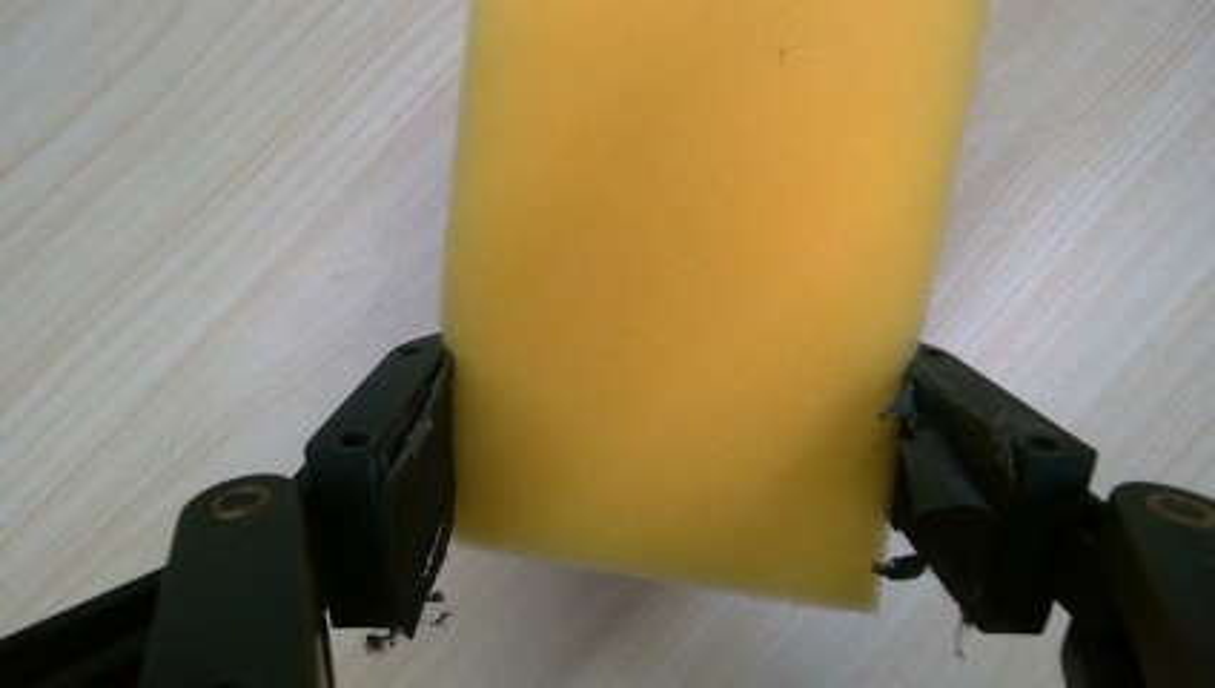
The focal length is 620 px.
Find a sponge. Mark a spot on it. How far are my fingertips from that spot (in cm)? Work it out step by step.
Where the fingertips would meet: at (660, 385), depth: about 11.4 cm
Sponge: at (706, 150), depth: about 8.2 cm
Ahead = object depth - fingertip depth = 8.2 - 11.4 = -3.2 cm
Right of the fingertips: about 0.3 cm
Down from the fingertips: about -3.3 cm
Straight-line distance = sqrt(ahead^2 + right^2 + down^2) = sqrt((-3.2)^2 + 0.3^2 + (-3.3)^2) = 4.6 cm
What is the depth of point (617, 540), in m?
0.090
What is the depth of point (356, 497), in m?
0.067
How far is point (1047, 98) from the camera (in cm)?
16.4
